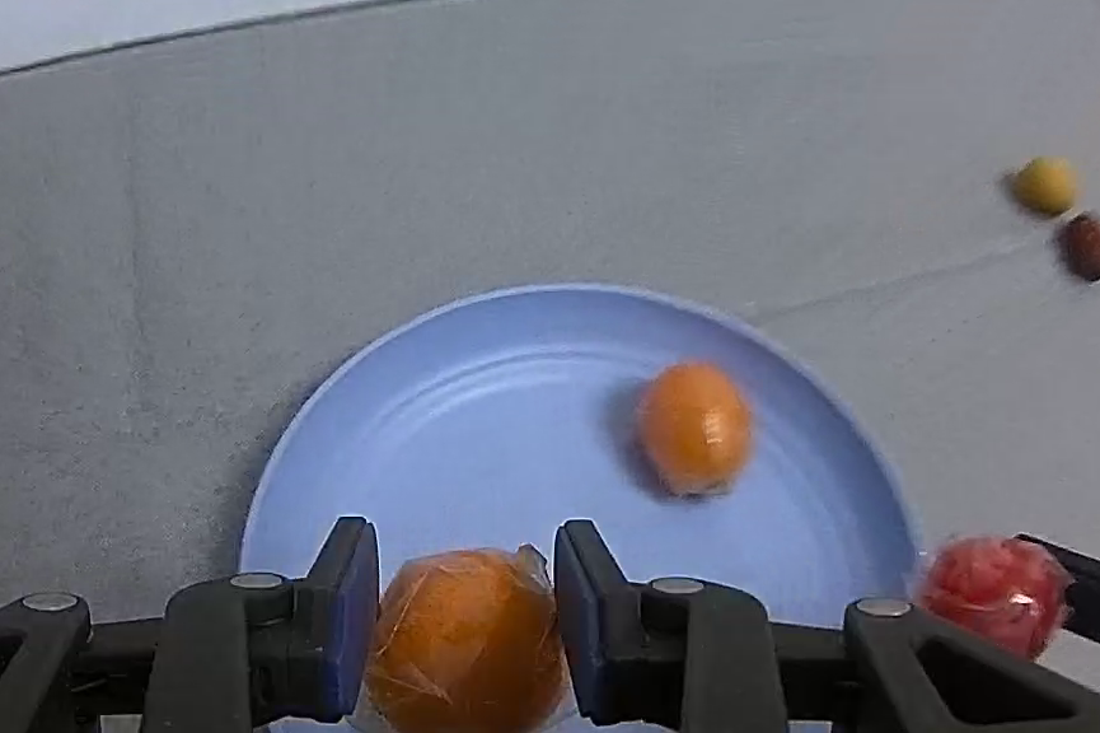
1. Judging by the image, how wide do you think the small orange fruit at (692, 407) is?
1.4 inches
2. closer one? the blue plate / the green-yellow fruit at (1045, 183)
the blue plate
3. Could you tell me how far apart the green-yellow fruit at (1045, 183) and the small orange fruit at (692, 407) really are?
9.2 inches
4. Tell me how far into the scene the small orange fruit at (692, 407) sits, measured from the camera.
10.8 inches
